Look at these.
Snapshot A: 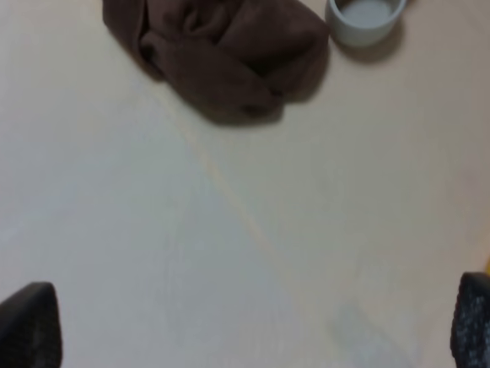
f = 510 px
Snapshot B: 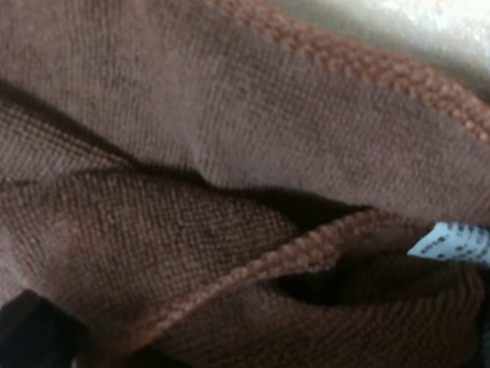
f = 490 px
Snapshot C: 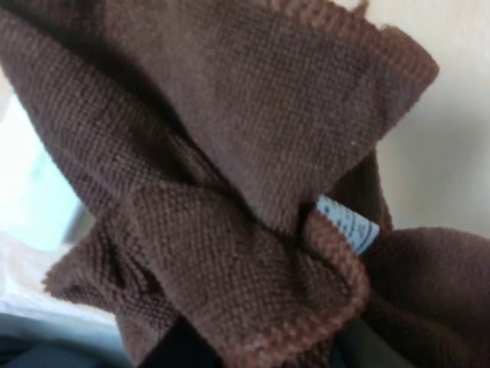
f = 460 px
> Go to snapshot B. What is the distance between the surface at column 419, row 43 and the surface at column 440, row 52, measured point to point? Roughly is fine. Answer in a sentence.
The distance from the surface at column 419, row 43 to the surface at column 440, row 52 is 4 millimeters.
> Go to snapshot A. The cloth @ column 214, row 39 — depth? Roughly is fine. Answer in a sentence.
The camera depth at the cloth @ column 214, row 39 is 356 millimeters.
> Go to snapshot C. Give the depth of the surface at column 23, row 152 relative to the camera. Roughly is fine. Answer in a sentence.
The camera is separated from the surface at column 23, row 152 by 314 millimeters.
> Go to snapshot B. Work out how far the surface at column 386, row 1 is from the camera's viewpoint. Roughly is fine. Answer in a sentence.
The range from the camera to the surface at column 386, row 1 is 89 millimeters.
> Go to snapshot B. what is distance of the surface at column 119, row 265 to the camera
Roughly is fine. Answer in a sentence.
The image puts the surface at column 119, row 265 at a depth of 87 millimeters.
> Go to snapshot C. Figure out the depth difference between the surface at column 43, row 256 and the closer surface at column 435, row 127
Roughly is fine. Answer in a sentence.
From the viewpoint, the surface at column 43, row 256 is farther than the surface at column 435, row 127 by approximately 87 millimeters.
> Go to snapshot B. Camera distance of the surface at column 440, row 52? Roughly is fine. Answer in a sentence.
The distance between the lens and the surface at column 440, row 52 is 92 millimeters.
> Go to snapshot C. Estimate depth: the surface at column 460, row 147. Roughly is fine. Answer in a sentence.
Looking through the camera, the surface at column 460, row 147 is about 272 millimeters away.
